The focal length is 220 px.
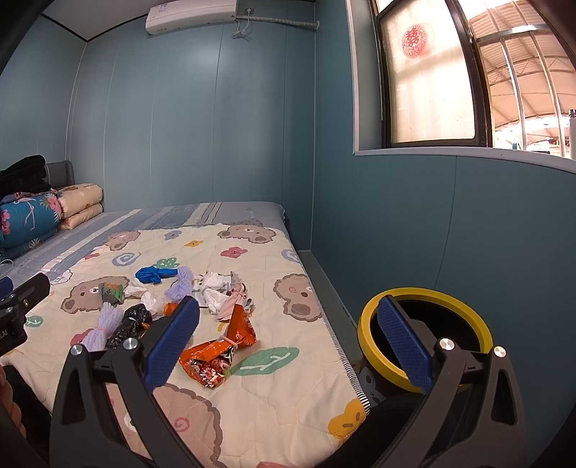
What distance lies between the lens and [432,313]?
39.5 cm

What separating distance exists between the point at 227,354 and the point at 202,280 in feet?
0.969

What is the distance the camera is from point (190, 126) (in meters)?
1.602

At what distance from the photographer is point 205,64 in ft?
4.721

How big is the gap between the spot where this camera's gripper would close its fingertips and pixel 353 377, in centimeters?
21.1

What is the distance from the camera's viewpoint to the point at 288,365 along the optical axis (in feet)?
0.909

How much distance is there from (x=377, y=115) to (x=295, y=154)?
90.3 cm

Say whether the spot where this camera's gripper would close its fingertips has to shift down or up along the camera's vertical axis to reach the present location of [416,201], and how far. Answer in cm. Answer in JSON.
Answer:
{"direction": "up", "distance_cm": 13.8}

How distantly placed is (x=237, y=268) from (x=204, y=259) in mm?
131

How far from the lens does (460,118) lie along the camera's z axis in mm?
527

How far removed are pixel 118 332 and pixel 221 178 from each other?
165.0cm

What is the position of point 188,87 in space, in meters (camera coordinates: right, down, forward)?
(-0.890, -1.280, 1.486)

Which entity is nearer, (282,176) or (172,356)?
(172,356)

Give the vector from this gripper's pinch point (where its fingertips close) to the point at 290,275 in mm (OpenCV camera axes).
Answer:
(2, 73, 431)

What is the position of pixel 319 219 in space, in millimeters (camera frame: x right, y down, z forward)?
(238, -114, 1779)

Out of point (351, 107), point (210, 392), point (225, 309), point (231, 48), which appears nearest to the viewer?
point (210, 392)

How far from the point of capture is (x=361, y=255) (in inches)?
41.03

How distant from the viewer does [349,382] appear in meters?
0.231

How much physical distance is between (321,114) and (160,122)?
1.402m

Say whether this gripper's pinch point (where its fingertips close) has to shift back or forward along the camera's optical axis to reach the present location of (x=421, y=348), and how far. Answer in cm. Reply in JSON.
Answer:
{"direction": "back", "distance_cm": 6.0}

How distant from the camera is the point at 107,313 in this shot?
12.11 inches

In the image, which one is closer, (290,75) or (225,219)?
(225,219)

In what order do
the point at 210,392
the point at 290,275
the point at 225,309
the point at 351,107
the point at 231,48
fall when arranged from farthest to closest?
the point at 231,48 → the point at 351,107 → the point at 290,275 → the point at 225,309 → the point at 210,392

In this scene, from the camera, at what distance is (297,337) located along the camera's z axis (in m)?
0.341

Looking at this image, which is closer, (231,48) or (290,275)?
(290,275)

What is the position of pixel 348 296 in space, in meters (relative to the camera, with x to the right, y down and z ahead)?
(0.334, 0.356, 1.187)

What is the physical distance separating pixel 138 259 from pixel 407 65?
1415 millimetres
